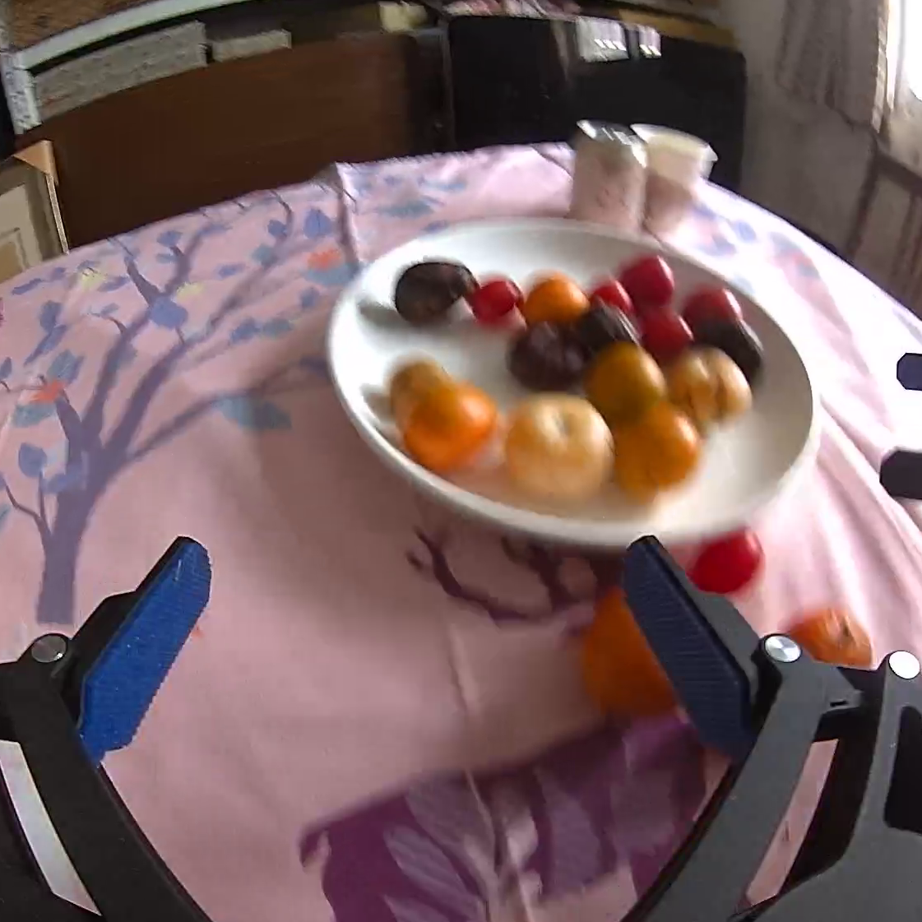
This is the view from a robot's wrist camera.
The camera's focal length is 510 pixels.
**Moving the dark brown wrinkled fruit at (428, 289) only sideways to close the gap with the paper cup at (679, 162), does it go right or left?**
right

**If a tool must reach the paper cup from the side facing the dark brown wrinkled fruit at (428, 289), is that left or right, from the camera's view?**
left

